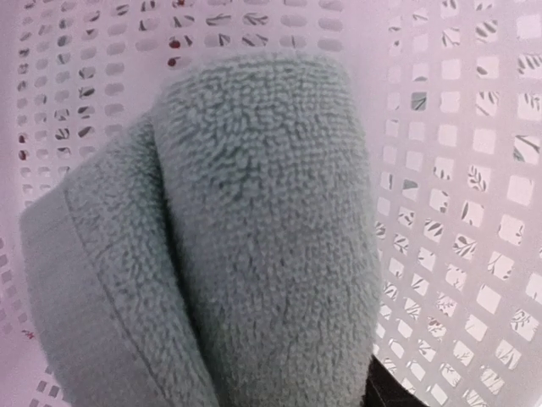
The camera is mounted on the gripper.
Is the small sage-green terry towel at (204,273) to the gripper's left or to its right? Left
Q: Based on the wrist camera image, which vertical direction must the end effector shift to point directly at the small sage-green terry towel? Up
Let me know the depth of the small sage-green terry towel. 55 millimetres
